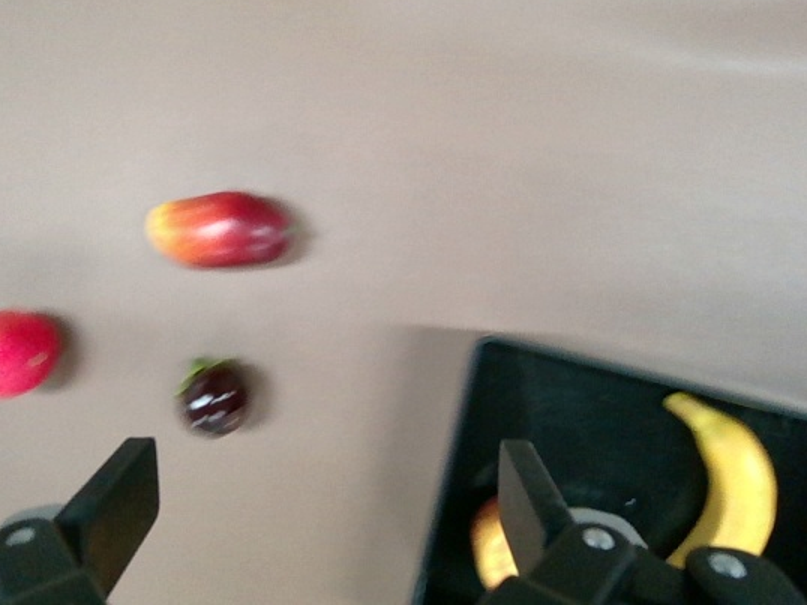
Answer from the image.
**Does the small dark fruit appear on the right-hand side relative to the gripper?**
No

